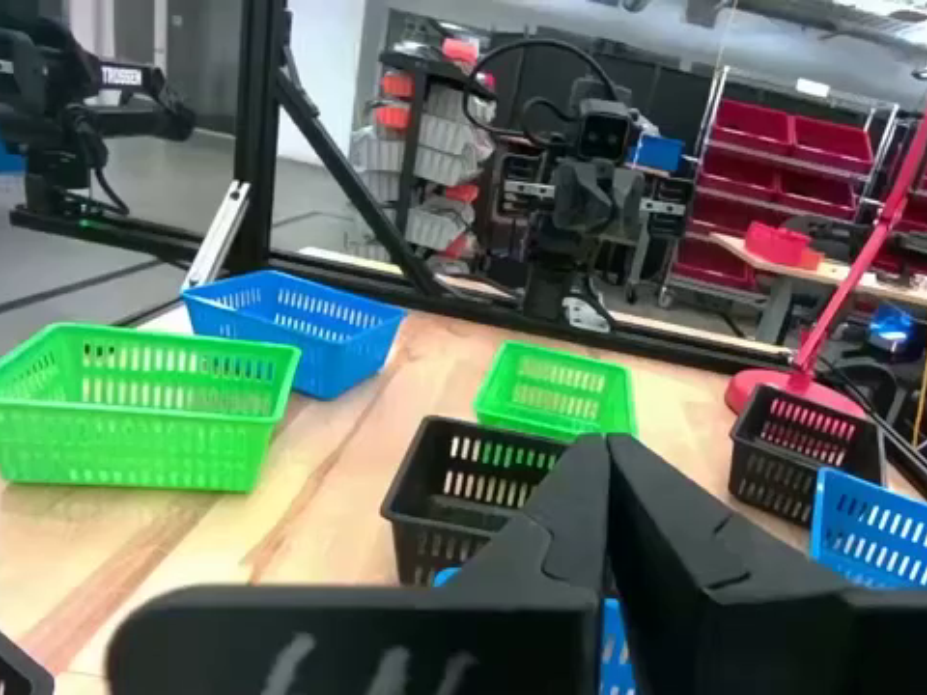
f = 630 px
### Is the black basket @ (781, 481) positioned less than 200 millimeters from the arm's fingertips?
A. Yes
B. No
B

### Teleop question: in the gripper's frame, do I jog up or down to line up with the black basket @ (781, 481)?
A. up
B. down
B

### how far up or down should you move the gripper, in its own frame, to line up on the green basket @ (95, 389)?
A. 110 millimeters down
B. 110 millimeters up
A

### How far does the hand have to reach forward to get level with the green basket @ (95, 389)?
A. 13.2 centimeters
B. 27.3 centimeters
B

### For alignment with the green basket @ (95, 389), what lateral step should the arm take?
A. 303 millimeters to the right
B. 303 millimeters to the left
B

